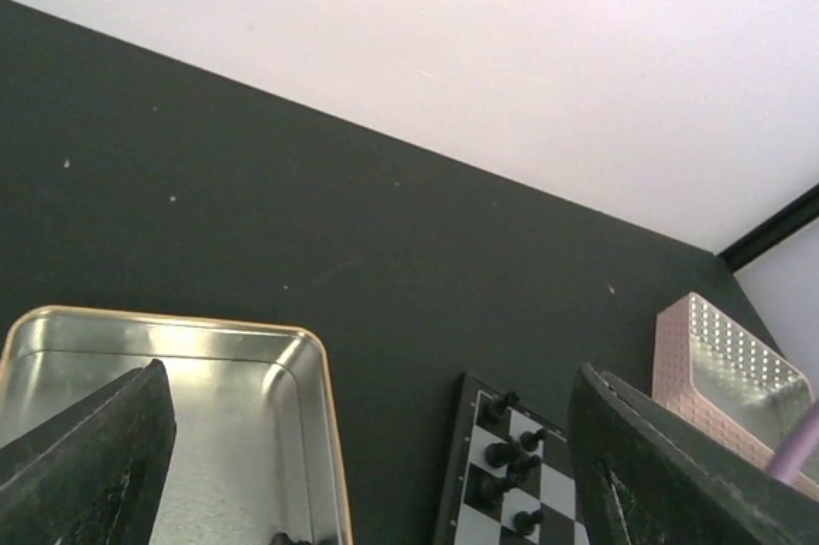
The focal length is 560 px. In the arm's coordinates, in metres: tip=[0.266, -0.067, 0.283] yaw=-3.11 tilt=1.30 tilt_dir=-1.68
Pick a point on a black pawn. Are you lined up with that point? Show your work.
Black pawn: at (525, 523)
Spot straight below the gripper: below the image
Error right in the image ≈ 0.242 m
Error up in the image ≈ 0.085 m
Image right, in the arm's axes = (cos(yaw), sin(yaw)) = (cos(-3.11), sin(-3.11)) = (-1.000, -0.032)
Image up, in the arm's axes = (-sin(yaw), cos(yaw)) = (0.032, -1.000)
Move = error right × image right + error up × image up = 0.242 × (-1.000, -0.032) + 0.085 × (0.032, -1.000) = (-0.239, -0.093) m
Target = tip + move = (0.266, -0.067) + (-0.239, -0.093) = (0.027, -0.160) m
Length of the move = √((-0.239)² + (-0.093)²) = 0.256 m
Lined up (within 0.02 m)? 0.256 ≥ 0.02, so no
